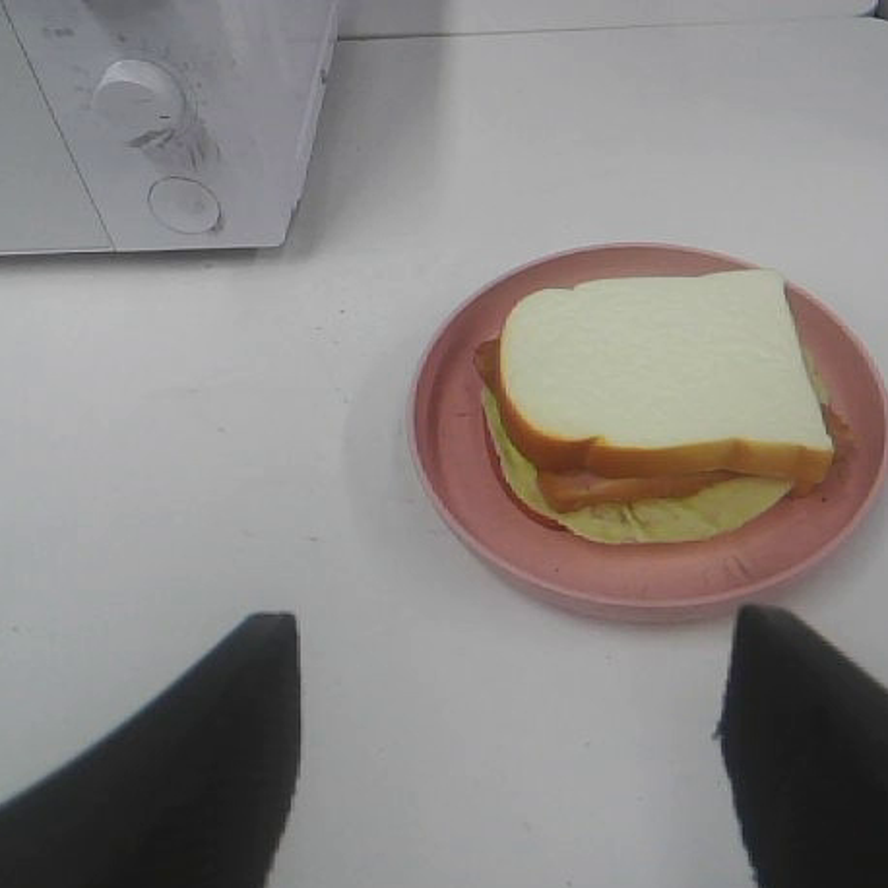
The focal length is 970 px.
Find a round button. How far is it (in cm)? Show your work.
Location: (183, 204)
Opposite edges: (148, 198), (220, 212)
Span in pixels = √((220 − 148)² + (212 − 198)²) = 73 px
True span ≈ 3.6 cm
Distance = focal length × true span / span in pixels = 970 × 3.6 / 73 = 47.8 cm
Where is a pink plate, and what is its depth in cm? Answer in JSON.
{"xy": [648, 580], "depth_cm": 39.6}
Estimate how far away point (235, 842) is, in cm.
9.5
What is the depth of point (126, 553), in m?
0.423
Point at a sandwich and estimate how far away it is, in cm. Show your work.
Location: (656, 415)
Opposite edges: (491, 436), (815, 382)
Span in pixels = √((815 − 491)² + (436 − 382)²) = 328 px
True span ≈ 13.7 cm
Distance = focal length × true span / span in pixels = 970 × 13.7 / 328 = 40.5 cm
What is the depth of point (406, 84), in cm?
65.5
